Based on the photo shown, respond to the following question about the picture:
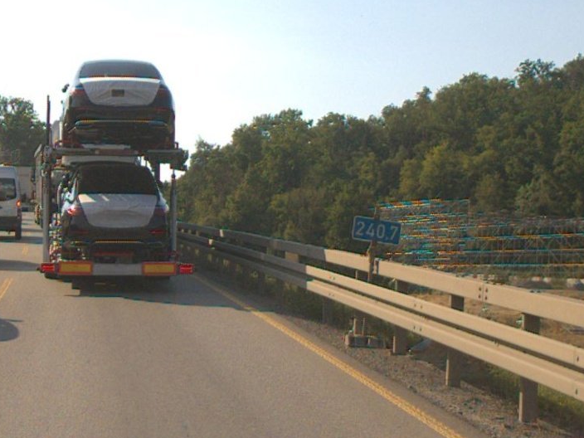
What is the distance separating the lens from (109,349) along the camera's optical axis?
13.7 m

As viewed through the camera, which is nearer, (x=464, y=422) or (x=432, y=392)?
(x=464, y=422)

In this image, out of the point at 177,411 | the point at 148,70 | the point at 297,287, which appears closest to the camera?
the point at 177,411

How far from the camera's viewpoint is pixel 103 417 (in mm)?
9535

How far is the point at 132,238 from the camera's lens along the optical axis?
2319 cm

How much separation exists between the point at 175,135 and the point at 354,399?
39.3 ft

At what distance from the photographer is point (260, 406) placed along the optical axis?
10247 mm

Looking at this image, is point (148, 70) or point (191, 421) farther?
point (148, 70)

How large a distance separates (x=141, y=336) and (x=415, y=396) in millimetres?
4883

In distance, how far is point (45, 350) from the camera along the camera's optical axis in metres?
13.5

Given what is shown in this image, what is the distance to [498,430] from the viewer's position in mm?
9725

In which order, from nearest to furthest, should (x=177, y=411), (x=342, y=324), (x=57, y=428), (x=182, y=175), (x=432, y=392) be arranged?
(x=57, y=428)
(x=177, y=411)
(x=432, y=392)
(x=342, y=324)
(x=182, y=175)

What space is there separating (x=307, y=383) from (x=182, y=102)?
34.9 ft

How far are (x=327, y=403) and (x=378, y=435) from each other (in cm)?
131

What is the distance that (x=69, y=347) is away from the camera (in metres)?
13.9

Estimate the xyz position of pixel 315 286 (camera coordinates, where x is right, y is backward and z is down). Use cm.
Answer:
(30, -1763, 84)

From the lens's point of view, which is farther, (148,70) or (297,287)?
(148,70)

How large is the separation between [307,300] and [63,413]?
1024 centimetres

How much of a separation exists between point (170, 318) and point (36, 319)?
1737 millimetres

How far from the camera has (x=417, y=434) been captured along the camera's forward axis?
30.0ft

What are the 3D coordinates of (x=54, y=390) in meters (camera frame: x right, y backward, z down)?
(-1.94, -10.86, 1.34)

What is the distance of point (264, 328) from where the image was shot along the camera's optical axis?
1627cm

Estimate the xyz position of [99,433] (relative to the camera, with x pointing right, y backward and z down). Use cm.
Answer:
(-128, -884, 136)
